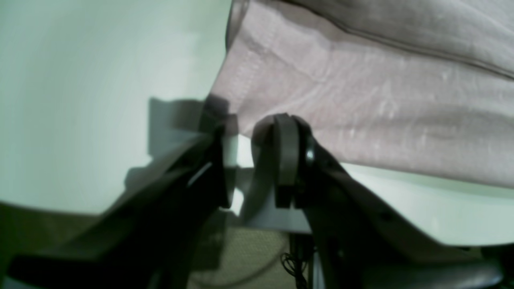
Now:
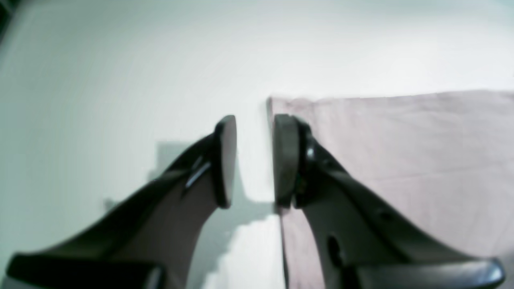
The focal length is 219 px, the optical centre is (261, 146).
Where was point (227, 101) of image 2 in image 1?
out of view
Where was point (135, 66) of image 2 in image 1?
out of view
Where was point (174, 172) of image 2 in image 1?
on the gripper
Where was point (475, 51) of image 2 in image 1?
out of view
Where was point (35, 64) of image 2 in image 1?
out of view
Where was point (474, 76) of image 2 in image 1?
out of view
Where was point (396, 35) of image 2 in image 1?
out of view
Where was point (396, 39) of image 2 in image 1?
out of view
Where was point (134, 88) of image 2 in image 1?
out of view
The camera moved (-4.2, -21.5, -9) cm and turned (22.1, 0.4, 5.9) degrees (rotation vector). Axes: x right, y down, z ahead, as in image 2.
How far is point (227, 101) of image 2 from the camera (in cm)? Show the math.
In image 1: out of view, so can't triangulate
Estimated depth ≈ 27.0 cm
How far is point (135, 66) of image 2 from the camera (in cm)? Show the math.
In image 1: out of view, so can't triangulate
Estimated depth ≈ 28.5 cm
